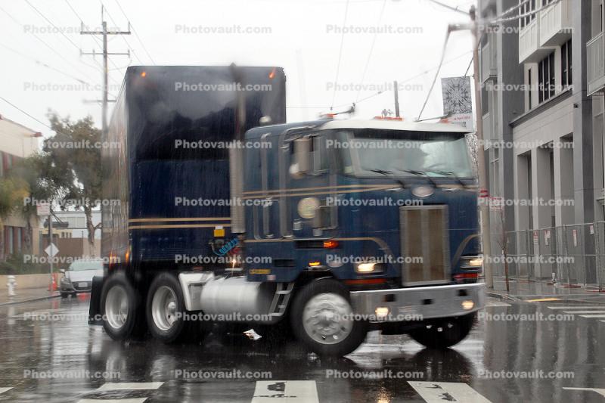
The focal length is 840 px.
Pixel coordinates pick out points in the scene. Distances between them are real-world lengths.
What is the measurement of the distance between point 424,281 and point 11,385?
17.6 feet

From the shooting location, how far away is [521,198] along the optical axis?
37750mm

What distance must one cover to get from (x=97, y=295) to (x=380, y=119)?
6.68 meters

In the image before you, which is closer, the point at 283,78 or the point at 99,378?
the point at 99,378

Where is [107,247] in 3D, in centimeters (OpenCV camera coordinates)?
(-382, 90, 1642)

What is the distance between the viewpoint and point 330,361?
10984 millimetres

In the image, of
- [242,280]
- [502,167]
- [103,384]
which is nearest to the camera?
[103,384]

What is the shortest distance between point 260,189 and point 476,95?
1546 centimetres

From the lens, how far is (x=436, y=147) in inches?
459

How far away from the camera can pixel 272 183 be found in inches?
464

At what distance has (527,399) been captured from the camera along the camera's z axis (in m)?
8.37

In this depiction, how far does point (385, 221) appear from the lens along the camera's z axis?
11.1 m

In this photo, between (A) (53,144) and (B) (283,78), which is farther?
(A) (53,144)

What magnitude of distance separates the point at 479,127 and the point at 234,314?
52.2 feet

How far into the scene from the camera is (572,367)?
1055 cm

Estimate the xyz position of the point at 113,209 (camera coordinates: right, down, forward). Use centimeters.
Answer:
(-349, 15, 1554)

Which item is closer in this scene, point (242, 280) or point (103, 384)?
point (103, 384)

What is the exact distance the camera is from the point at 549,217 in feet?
115

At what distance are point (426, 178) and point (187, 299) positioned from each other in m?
4.28

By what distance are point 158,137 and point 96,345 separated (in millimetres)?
3553

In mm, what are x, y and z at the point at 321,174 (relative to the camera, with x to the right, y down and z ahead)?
(247, -363, 11195)

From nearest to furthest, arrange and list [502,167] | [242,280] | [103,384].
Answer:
[103,384] < [242,280] < [502,167]

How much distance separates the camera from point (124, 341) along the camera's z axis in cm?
1440
